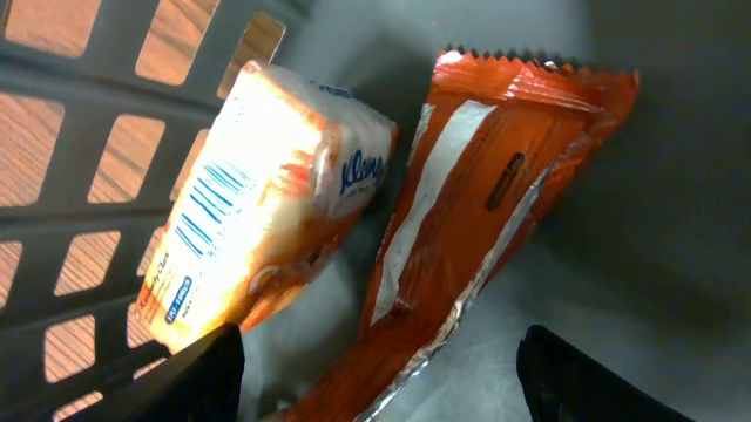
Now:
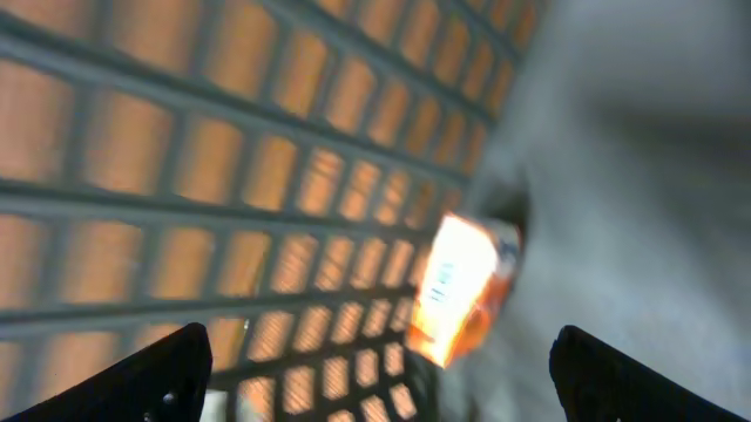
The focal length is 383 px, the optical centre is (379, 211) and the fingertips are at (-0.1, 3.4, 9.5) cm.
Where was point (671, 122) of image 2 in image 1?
out of view
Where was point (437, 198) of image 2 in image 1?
[217, 25]
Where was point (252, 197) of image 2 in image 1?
out of view
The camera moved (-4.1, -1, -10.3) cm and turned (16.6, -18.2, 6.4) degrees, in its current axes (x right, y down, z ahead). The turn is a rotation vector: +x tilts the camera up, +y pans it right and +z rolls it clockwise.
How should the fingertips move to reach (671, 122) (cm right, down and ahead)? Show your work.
Same point in image 1: out of view, so can't triangulate
Depth by eye ≈ 17.3 cm
Right of the camera ≈ 13.4 cm
Down from the camera ≈ -4.1 cm
Offset = (right, down, depth) - fingertips = (13.4, -4.1, 17.3) - (-0.1, 3.4, 9.5) = (13.5, -7.5, 7.8) cm
Between the fingers? no
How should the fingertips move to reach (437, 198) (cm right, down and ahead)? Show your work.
Same point in image 1: (217, 25)
Lens distortion: small
With the camera's turn undone = (217, 25) rotated by (-16.6, 18.2, -6.4) degrees = (344, 167)
Shift in x = 344 - 437 = -93 px
Pixels from centre = 344 - 379 = -35 px
Depth = (focal length * move right - pixels from centre * move ahead) / shift = (383 * (-4.1) - (-35) * (-10.3)) / (-93) = (-1570.3 - 360.5) / (-93) = -1930.8 / (-93) = 20.8 cm
Right of the camera = (x - centre x) * depth / focal length = (437 - 379) * 20.8 / 383 = 3.1 cm
Down from the camera = (y - centre y) * depth / focal length = (198 - 211) * 20.8 / 383 = -0.7 cm
Offset = (right, down, depth) - fingertips = (3.1, -0.7, 20.8) - (-0.1, 3.4, 9.5) = (3.2, -4.1, 11.3) cm
Between the fingers? no
